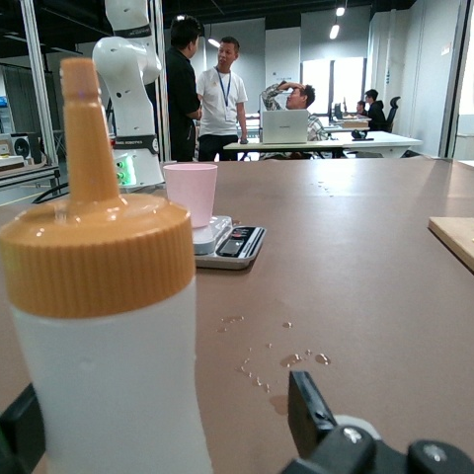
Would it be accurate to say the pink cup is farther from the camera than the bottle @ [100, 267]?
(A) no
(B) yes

(B)

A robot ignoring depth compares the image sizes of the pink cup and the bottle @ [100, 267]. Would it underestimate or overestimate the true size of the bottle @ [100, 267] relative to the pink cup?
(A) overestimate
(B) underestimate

(A)

